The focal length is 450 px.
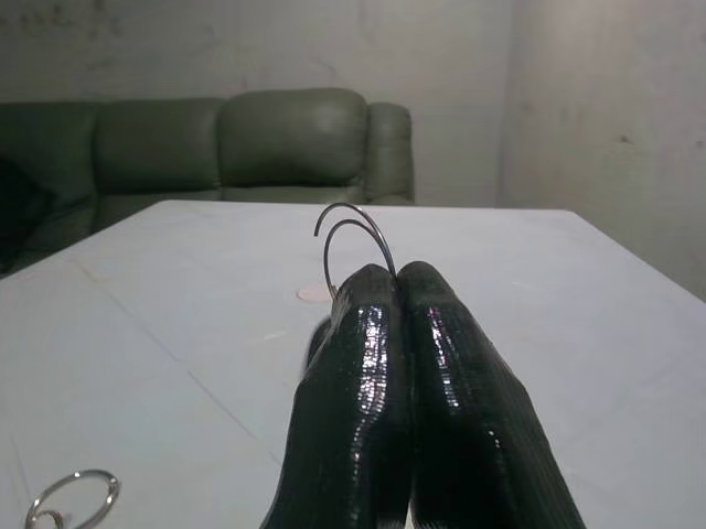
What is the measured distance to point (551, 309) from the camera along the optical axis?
0.45 meters

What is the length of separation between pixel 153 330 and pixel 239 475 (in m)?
0.21

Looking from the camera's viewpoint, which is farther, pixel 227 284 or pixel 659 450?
pixel 227 284

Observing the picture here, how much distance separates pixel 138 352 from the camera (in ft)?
1.23

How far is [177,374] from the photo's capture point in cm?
34.7

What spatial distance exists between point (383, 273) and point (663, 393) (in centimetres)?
32.7

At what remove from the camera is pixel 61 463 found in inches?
10.27

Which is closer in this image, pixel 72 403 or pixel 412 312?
pixel 412 312

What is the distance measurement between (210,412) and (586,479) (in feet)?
0.77

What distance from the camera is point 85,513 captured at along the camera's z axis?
229 mm

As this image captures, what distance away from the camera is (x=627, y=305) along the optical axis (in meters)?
0.45

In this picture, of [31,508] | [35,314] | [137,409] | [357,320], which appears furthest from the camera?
[35,314]

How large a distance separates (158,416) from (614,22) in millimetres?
1007

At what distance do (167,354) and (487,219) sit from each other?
24.02 inches

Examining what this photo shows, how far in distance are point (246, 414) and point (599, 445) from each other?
0.739 ft

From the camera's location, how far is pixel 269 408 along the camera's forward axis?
30.8 cm

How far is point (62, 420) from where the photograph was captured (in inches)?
11.67

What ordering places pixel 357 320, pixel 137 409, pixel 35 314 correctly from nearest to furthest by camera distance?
pixel 357 320, pixel 137 409, pixel 35 314

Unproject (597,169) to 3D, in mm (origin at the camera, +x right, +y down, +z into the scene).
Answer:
(487, -173, 890)

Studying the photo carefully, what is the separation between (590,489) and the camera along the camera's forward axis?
243 mm

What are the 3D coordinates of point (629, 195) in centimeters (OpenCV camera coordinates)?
(50.4, -11.0, 81.5)

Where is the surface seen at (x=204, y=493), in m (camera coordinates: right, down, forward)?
(-0.080, 0.128, 0.239)

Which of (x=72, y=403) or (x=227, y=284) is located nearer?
(x=72, y=403)
